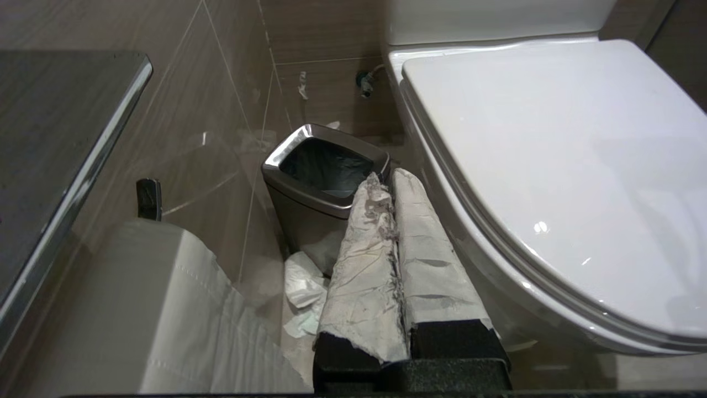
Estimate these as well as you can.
nearer of pixel (395,138) and pixel (215,186)	pixel (215,186)
excess range of pixel (427,43) relative to pixel (544,223) (mm)	261
pixel (202,95) observed depth (mm)	509
pixel (99,224) z-depth (mm)	279
